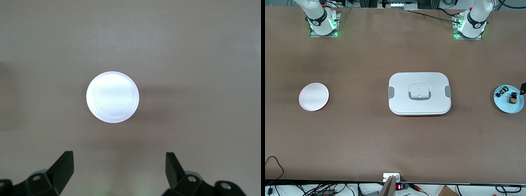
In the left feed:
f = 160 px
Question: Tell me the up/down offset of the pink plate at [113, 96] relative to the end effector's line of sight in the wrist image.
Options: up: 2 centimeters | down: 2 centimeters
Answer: up: 2 centimeters

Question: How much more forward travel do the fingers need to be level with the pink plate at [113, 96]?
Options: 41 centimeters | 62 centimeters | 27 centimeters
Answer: 41 centimeters

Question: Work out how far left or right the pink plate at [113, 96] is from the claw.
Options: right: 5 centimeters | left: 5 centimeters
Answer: left: 5 centimeters

